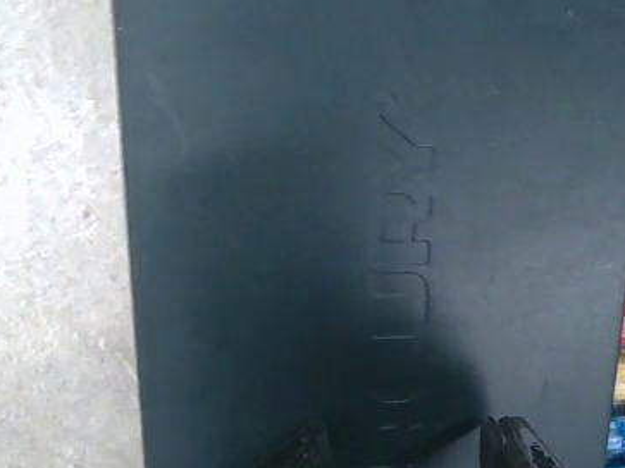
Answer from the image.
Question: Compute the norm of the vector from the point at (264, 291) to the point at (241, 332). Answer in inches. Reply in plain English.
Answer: Straight-line distance, the point at (264, 291) to the point at (241, 332): 0.4 inches.

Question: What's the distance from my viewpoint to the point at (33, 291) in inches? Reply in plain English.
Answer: Seen from the camera, the point at (33, 291) lies at a depth of 6.5 inches.

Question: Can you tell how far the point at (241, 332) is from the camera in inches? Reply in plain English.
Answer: The point at (241, 332) sits 5.6 inches from the camera.

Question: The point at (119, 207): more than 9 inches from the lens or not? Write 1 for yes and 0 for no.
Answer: 0

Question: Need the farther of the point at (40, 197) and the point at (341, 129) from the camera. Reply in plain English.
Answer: Between the point at (40, 197) and the point at (341, 129), the one lying at greater depth is the point at (40, 197).

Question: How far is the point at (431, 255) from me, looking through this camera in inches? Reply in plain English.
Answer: Along the camera's viewing axis, the point at (431, 255) is 5.6 inches out.

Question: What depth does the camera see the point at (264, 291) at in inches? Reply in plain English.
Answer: The point at (264, 291) appears at a camera distance of 5.6 inches.

